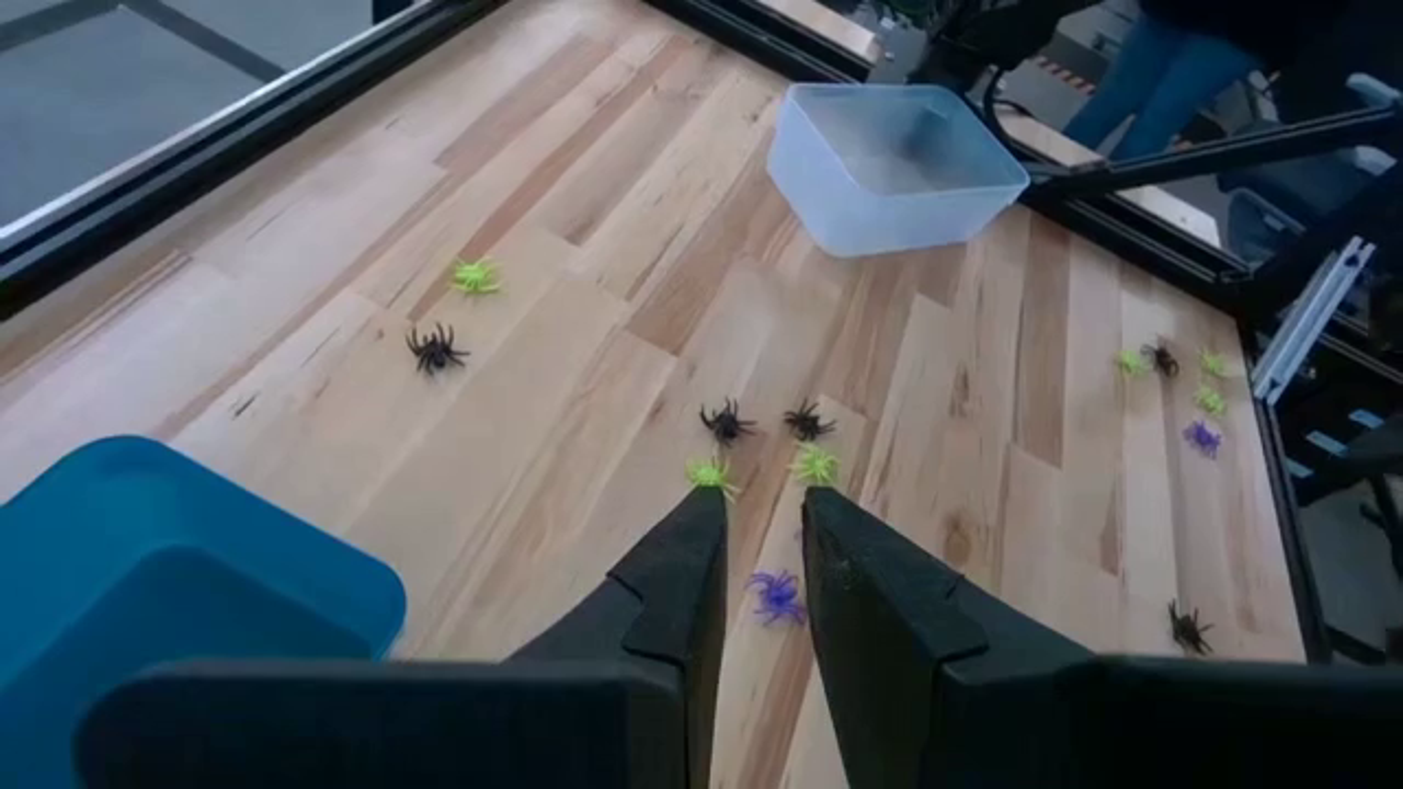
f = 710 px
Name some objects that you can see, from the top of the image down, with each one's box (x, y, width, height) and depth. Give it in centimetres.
- clear plastic container: [767, 83, 261, 173], 61.9 cm
- green toy spider: [454, 256, 46, 38], 42.3 cm
- black toy spider: [406, 324, 63, 51], 38.4 cm
- green toy spider: [1116, 348, 35, 29], 58.8 cm
- black toy spider: [785, 399, 50, 44], 43.8 cm
- black toy spider: [699, 399, 55, 48], 41.7 cm
- purple toy spider: [1184, 421, 39, 37], 56.1 cm
- blue plastic bin: [0, 436, 406, 351], 27.8 cm
- green toy spider: [791, 443, 49, 44], 42.0 cm
- purple toy spider: [748, 570, 57, 55], 36.6 cm
- black toy spider: [1168, 601, 44, 54], 43.8 cm

